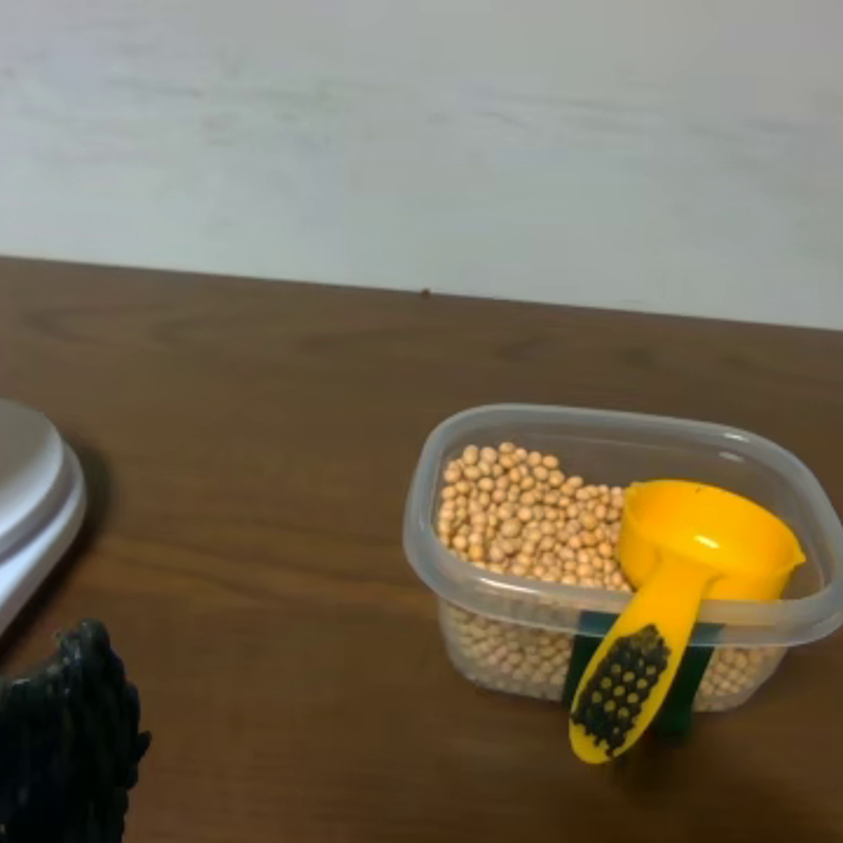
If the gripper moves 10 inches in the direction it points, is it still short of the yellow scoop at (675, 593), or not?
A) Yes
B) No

B

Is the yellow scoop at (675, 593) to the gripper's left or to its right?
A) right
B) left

A

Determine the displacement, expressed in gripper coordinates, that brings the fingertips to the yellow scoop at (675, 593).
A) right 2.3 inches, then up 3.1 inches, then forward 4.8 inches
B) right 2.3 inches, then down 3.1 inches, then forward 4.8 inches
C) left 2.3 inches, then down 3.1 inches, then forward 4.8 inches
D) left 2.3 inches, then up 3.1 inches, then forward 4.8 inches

B

